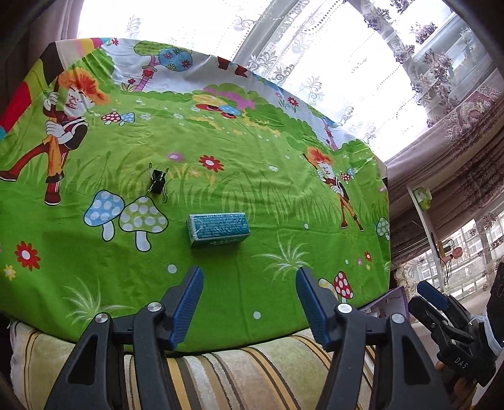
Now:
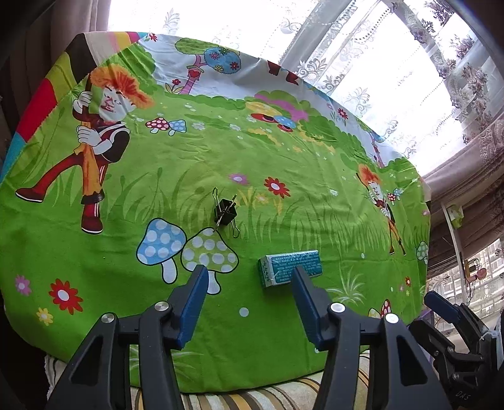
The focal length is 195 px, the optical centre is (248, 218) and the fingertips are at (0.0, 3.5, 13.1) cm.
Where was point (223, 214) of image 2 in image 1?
[153, 182]
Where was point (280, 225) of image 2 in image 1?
[211, 195]
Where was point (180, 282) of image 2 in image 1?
[116, 240]
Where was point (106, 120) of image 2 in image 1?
[69, 116]
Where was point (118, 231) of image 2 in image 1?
[72, 201]
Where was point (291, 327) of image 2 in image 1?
[221, 288]
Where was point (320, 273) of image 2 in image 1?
[247, 234]
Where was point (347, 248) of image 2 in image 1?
[286, 218]
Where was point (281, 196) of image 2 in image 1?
[214, 170]
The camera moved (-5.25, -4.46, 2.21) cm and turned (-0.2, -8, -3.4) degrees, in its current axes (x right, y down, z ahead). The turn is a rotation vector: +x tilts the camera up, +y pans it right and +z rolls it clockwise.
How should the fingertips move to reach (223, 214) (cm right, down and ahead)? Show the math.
Same point in image 1: (153, 182)
Lens distortion: too large to triangulate
Estimated depth ≈ 19.9 cm
Right of the camera = (x − centre x) × depth / focal length = (223 − 248) × 19.9 / 195 = -2.6 cm
Down from the camera = (y − centre y) × depth / focal length = (214 − 218) × 19.9 / 195 = -0.4 cm
Offset = (right, down, depth) − fingertips = (-2.6, -0.4, 19.9) − (0.0, 3.5, 13.1) = (-2.6, -3.9, 6.8) cm
Is that point where the fingertips would close? no
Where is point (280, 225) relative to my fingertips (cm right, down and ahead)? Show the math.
Same point in image 1: (211, 195)
Lens distortion: small
Without the rotation = (211, 195) rotated by (0.2, 8, 3.4) degrees = (240, 193)
Parallax in x = 240 − 280 = -40 px
Pixels from centre = 240 − 248 = -8 px
Depth = (focal length × move right − pixels from centre × move ahead) / parallax = (195 × (-5.25) − (-8) × 2.21) / (-40) = (-1023.75 − (-17.68)) / (-40) = -1006.07 / (-40) = 25.2 cm
Right of the camera = (x − centre x) × depth / focal length = (280 − 248) × 25.2 / 195 = 4.1 cm
Down from the camera = (y − centre y) × depth / focal length = (225 − 218) × 25.2 / 195 = 0.9 cm
Offset = (right, down, depth) − fingertips = (4.1, 0.9, 25.2) − (0.0, 3.5, 13.1) = (4.1, -2.6, 12.1) cm
Is that point where the fingertips would close? no
